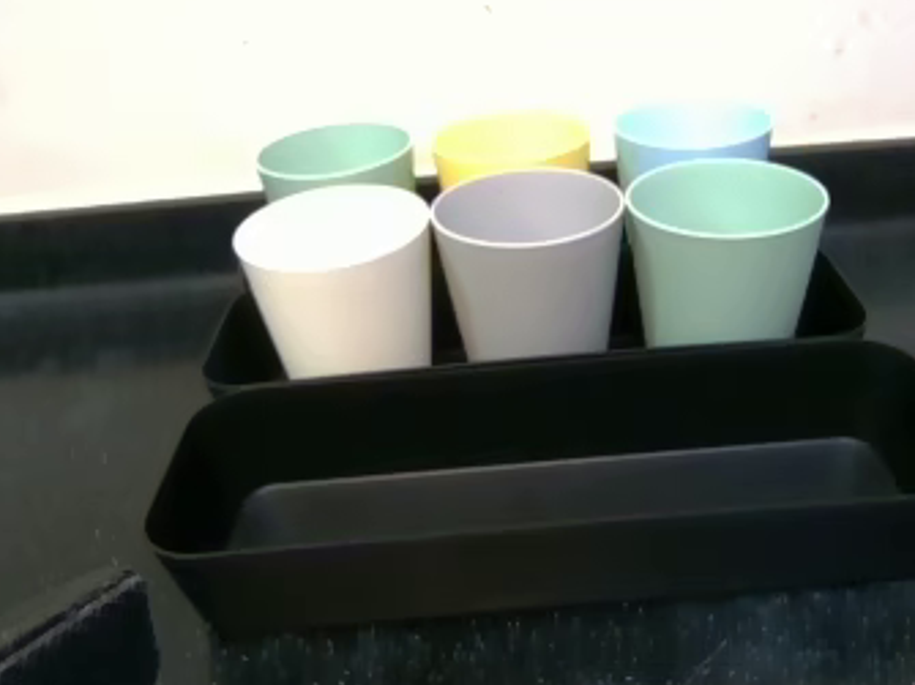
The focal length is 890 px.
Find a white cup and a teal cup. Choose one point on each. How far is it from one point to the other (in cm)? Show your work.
White cup: pixel (356, 225), depth ≈ 39.6 cm
Teal cup: pixel (725, 214), depth ≈ 41.6 cm
Gap across the image ≈ 17.0 cm
Depth gap = 41.6 − 39.6 = 2.0 cm
Distance = √(gap across the image² + depth gap²) = √(17.0² + 2.0²) = 17.1 cm
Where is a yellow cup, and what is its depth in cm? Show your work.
Position in the image: (506, 143)
Edge pixels: (434, 156), (588, 134)
Size in the image = √((588 − 434)² + (156 − 134)²) = 156 px
Actual size ≈ 8.0 cm
Distance = focal length × actual size / size in the image = 890 × 8.0 / 156 = 45.6 cm
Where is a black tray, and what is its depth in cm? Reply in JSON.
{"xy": [416, 492], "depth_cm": 36.1}
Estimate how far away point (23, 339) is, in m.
0.501
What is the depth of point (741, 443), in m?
0.368
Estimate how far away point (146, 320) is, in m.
0.513
